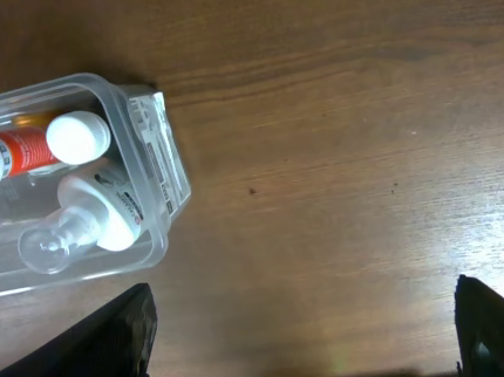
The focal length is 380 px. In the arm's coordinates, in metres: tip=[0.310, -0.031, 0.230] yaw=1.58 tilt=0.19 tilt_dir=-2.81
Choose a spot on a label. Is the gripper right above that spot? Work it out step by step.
Label: at (26, 149)
Going straight down, the gripper lands at: (308, 138)
Offset right in the picture ≈ -0.163 m
Offset up in the picture ≈ 0.011 m (measured parallel to the ground, though from here the point appears below the landing spot)
Picture right, in the arm's axes = (cos(yaw), sin(yaw)) = (cos(1.58), sin(1.58)) = (-0.009, 1.000)
Picture up, in the arm's axes = (-sin(yaw), cos(yaw)) = (-1.000, -0.009)
Move = offset right × picture right + offset up × picture up = -0.163 × (-0.009, 1.000) + 0.011 × (-1.000, -0.009) = (-0.010, -0.163) m
Target = tip + move = (0.310, -0.031) + (-0.010, -0.163) = (0.300, -0.194) m
Length of the move = √((-0.010)² + (-0.163)²) = 0.163 m
Lined up (within 0.02 m)? 0.163 ≥ 0.02, so no
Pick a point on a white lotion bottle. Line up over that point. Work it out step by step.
White lotion bottle: at (99, 219)
Going straight down, the gripper lands at: (308, 138)
Offset right in the picture ≈ -0.130 m
Offset up in the picture ≈ -0.036 m
Picture right, in the arm's axes = (cos(yaw), sin(yaw)) = (cos(1.58), sin(1.58)) = (-0.009, 1.000)
Picture up, in the arm's axes = (-sin(yaw), cos(yaw)) = (-1.000, -0.009)
Move = offset right × picture right + offset up × picture up = -0.130 × (-0.009, 1.000) + (-0.036) × (-1.000, -0.009) = (0.037, -0.130) m
Target = tip + move = (0.310, -0.031) + (0.037, -0.130) = (0.347, -0.161) m
Length of the move = √(0.037² + (-0.130)²) = 0.135 m
Lined up before moving (within 0.02 m)? 0.135 ≥ 0.02, so no
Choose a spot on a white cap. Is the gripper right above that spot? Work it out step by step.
White cap: at (77, 132)
Going straight down, the gripper lands at: (308, 138)
Offset right in the picture ≈ -0.132 m
Offset up in the picture ≈ 0.021 m
Picture right, in the arm's axes = (cos(yaw), sin(yaw)) = (cos(1.58), sin(1.58)) = (-0.009, 1.000)
Picture up, in the arm's axes = (-sin(yaw), cos(yaw)) = (-1.000, -0.009)
Move = offset right × picture right + offset up × picture up = -0.132 × (-0.009, 1.000) + 0.021 × (-1.000, -0.009) = (-0.020, -0.132) m
Target = tip + move = (0.310, -0.031) + (-0.020, -0.132) = (0.290, -0.163) m
Length of the move = √((-0.020)² + (-0.132)²) = 0.134 m
Lined up (within 0.02 m)? 0.134 ≥ 0.02, so no
